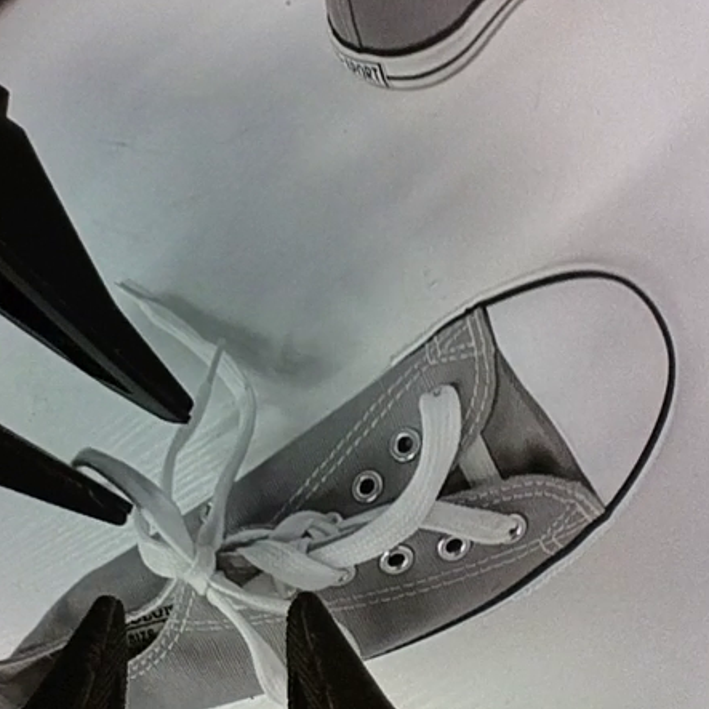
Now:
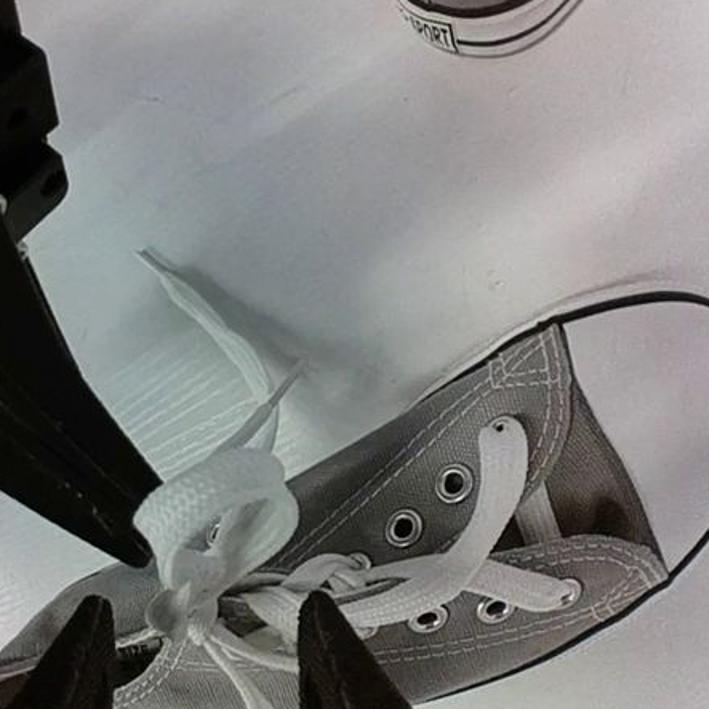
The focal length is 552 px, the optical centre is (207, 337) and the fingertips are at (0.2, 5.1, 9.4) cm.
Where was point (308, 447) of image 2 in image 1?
[281, 431]
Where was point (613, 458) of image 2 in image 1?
[538, 411]
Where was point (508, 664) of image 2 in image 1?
[475, 601]
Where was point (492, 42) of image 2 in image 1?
[416, 75]
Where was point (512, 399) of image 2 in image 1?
[447, 370]
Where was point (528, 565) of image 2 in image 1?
[476, 504]
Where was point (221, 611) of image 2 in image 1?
[219, 564]
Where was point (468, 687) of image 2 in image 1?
[443, 626]
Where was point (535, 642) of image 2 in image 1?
[495, 576]
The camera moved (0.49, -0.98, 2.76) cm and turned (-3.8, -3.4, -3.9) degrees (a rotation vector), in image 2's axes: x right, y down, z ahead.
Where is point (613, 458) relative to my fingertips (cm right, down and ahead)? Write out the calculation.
Same point in image 1: (538, 411)
Lens distortion: too large to triangulate
Depth ≈ 10.1 cm
Right of the camera ≈ 9.3 cm
Down from the camera ≈ 2.8 cm
From the fingertips = (right, down, depth) - fingertips = (9.3, 2.8, 10.1) - (0.2, 5.1, 9.4) = (9.1, -2.3, 0.7) cm
Between the fingers? no
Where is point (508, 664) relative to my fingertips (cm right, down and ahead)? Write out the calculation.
Same point in image 1: (475, 601)
Lens distortion: too large to triangulate
Depth ≈ 10.8 cm
Right of the camera ≈ 7.6 cm
Down from the camera ≈ 8.3 cm
From the fingertips = (right, down, depth) - fingertips = (7.6, 8.3, 10.8) - (0.2, 5.1, 9.4) = (7.4, 3.2, 1.4) cm
Between the fingers? no
